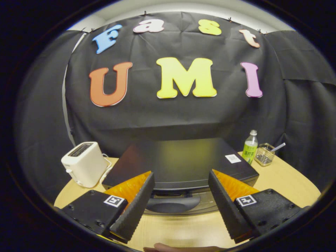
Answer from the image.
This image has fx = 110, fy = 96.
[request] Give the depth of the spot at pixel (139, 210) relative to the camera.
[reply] About 76 millimeters from the camera.
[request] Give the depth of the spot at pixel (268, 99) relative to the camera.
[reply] About 595 millimeters from the camera.
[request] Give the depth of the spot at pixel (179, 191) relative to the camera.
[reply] About 169 millimeters from the camera.
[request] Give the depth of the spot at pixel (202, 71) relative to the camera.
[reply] About 596 millimeters from the camera.
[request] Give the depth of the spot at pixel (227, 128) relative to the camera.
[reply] About 628 millimeters from the camera.
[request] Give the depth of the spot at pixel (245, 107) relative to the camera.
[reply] About 600 millimeters from the camera.
